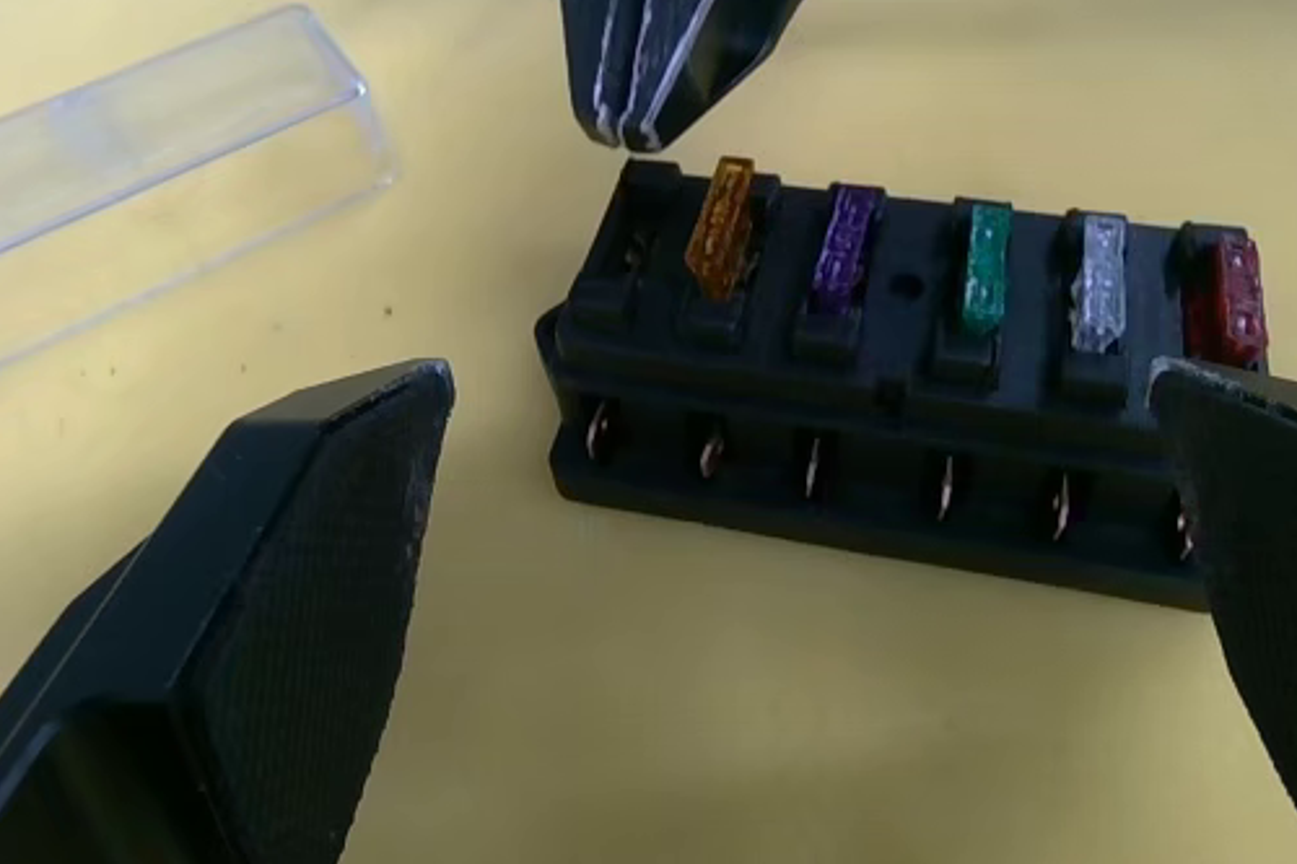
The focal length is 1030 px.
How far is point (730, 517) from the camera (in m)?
0.149
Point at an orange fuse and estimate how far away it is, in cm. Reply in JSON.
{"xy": [717, 250], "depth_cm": 14.1}
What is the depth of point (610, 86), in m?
0.091
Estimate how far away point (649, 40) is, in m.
0.091
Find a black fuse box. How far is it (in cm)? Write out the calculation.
Position in the image: (872, 429)
Endpoints: (860, 551), (901, 198)
Apparent span = √((901 − 860)² + (551 − 198)²) = 355 px
Real span ≈ 5.1 cm
Distance = focal length × real span ÷ apparent span = 1030 × 5.1 ÷ 355 = 14.8 cm
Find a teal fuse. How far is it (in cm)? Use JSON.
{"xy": [989, 221], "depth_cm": 14.3}
